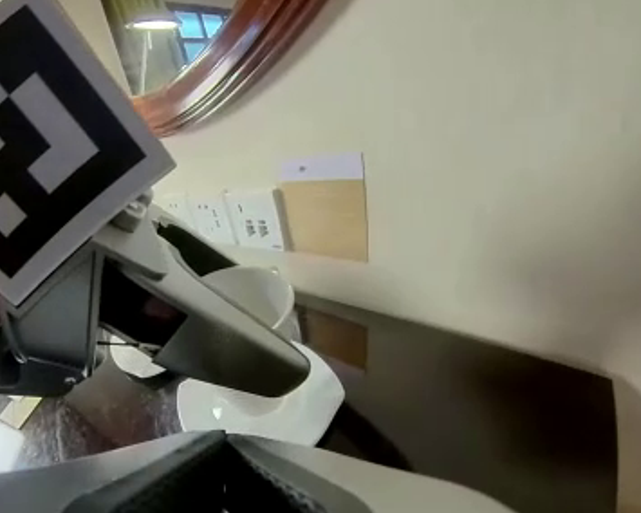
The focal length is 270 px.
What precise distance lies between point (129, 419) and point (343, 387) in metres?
0.22

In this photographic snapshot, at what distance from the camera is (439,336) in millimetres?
293

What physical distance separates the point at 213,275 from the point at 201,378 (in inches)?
3.45

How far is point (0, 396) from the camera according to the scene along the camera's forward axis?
0.615 feet

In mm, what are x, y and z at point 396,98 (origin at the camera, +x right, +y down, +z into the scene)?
(71, -135, 233)

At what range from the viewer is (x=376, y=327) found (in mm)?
314

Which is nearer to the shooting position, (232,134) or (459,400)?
(459,400)

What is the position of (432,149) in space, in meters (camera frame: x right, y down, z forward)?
(0.099, -0.092, 0.241)

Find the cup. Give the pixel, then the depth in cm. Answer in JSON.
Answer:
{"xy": [253, 295], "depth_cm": 17.6}

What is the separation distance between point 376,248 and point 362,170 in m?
0.08

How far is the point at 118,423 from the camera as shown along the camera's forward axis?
19.4 centimetres

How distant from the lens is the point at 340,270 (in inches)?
13.73

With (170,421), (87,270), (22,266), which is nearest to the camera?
(22,266)

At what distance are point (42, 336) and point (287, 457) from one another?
0.10 meters

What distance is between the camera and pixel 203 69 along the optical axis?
0.27 meters

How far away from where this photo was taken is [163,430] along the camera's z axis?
0.639ft

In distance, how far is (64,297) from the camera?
69mm

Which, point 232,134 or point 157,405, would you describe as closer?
point 157,405
